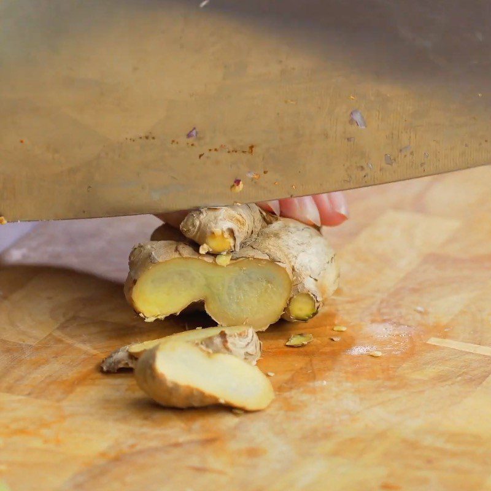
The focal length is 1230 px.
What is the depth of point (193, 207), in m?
0.44
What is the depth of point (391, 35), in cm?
41.9
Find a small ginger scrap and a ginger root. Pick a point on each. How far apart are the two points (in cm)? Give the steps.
Small ginger scrap: pixel (299, 340), depth: about 44.5 cm
Ginger root: pixel (247, 275), depth: about 44.0 cm
Difference across the image: about 3.0 cm
Depth difference = 44.5 - 44.0 = 0.5 cm
Distance = sqrt(difference across the image^2 + depth difference^2) = sqrt(3.0^2 + 0.5^2) = 3.0 cm
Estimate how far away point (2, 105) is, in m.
0.43
